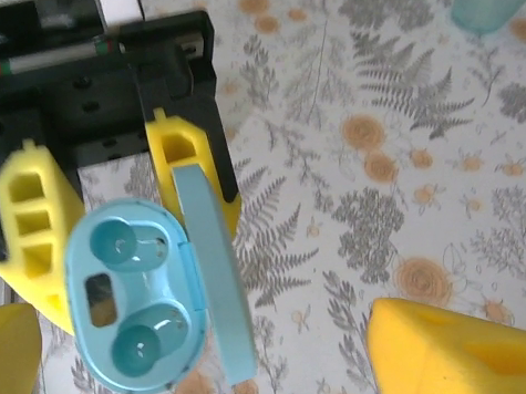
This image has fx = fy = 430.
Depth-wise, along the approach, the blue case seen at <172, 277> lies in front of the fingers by 35 mm.
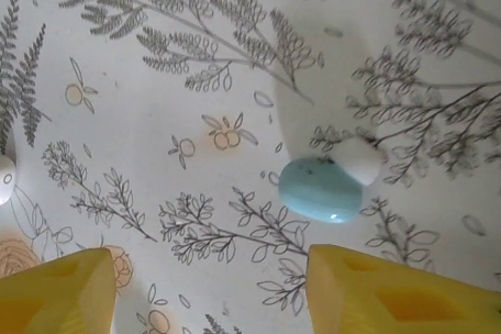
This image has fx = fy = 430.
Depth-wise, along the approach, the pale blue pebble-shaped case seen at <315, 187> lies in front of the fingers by 21 mm.
